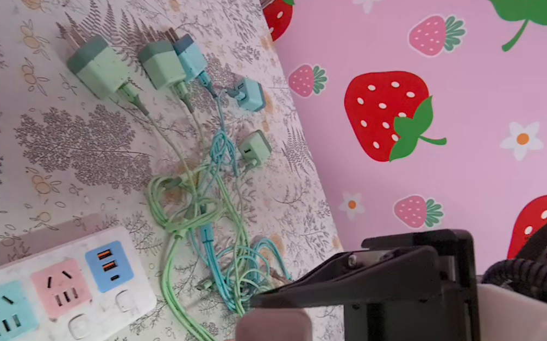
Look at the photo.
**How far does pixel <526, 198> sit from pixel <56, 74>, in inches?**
29.1 inches

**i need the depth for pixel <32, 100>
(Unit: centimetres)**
33.9 centimetres

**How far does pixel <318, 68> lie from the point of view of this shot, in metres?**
0.844 metres

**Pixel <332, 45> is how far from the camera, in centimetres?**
82.4 centimetres

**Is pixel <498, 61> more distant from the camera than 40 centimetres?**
Yes

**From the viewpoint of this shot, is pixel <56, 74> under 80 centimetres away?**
Yes

